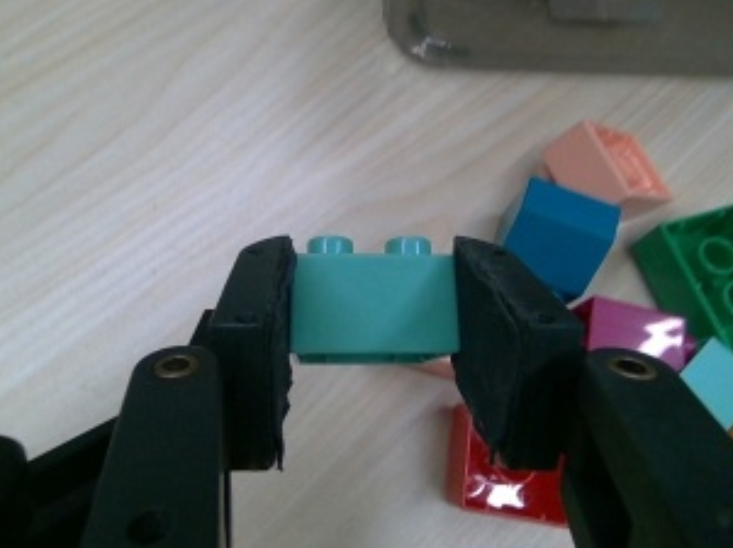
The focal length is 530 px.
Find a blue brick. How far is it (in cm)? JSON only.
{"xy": [561, 232], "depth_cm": 17.6}
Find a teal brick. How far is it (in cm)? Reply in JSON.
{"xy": [373, 300], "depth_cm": 10.3}
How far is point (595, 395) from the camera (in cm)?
6.9
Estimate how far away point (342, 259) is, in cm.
10.7
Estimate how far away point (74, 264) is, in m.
0.200
